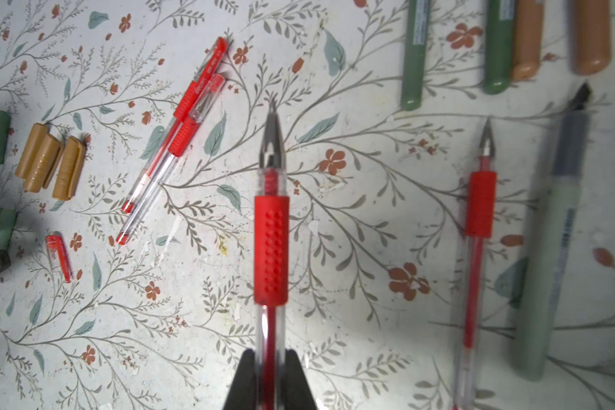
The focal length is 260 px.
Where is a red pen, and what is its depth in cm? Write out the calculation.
Location: (217, 51)
Endpoints: (124, 212), (224, 39)
Apparent size = sqrt((224 - 124)^2 + (212 - 39)^2) = 200 px
Real size ≈ 14.8 cm
Depth = focal length * real size / apparent size = 260 * 14.8 / 200 = 19.2 cm
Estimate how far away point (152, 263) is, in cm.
20.4
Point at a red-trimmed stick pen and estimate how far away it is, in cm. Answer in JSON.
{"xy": [273, 284], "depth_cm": 7.3}
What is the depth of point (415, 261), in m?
0.136
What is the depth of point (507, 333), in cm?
11.9
